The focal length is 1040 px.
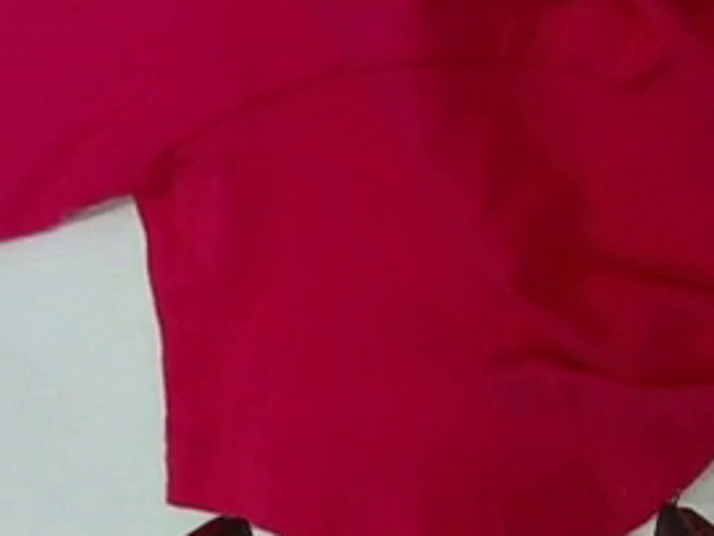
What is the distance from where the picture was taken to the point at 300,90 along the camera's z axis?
286 millimetres

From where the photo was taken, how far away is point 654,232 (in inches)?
9.62

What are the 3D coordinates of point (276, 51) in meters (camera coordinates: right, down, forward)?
(-0.020, -0.056, 0.288)

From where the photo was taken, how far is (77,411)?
13.13 inches

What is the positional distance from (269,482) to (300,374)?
0.03 metres

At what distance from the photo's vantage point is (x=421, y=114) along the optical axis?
268mm

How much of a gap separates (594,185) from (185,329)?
12.7cm

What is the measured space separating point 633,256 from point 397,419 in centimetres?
7.7

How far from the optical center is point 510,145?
0.26 meters

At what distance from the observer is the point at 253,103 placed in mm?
293

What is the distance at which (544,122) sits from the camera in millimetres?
254

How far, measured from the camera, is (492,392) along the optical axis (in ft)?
0.86

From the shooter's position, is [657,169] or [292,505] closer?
[657,169]

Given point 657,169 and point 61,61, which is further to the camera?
point 61,61

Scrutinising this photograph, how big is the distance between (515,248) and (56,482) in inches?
6.89

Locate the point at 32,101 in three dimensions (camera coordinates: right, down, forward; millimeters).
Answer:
(-94, -48, 327)

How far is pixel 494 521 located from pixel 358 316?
0.215 feet

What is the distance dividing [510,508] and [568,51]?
11.4cm

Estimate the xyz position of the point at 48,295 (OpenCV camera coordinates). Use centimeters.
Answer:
(-9.4, 0.9, 33.4)

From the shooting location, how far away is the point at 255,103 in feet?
0.96

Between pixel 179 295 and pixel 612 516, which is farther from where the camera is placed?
pixel 179 295
